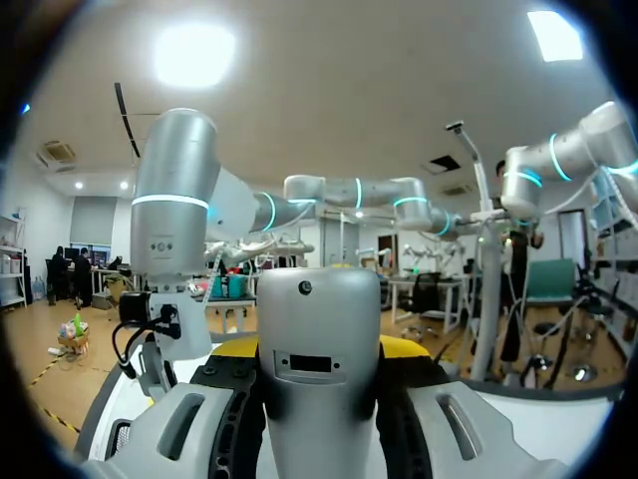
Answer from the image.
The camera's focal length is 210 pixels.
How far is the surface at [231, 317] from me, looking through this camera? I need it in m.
I'd say 3.429 metres.
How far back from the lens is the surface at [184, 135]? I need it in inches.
Looks like 6.4 inches.
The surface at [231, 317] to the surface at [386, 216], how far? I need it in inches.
Straight line: 164.2 inches.
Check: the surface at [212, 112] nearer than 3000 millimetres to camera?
Yes
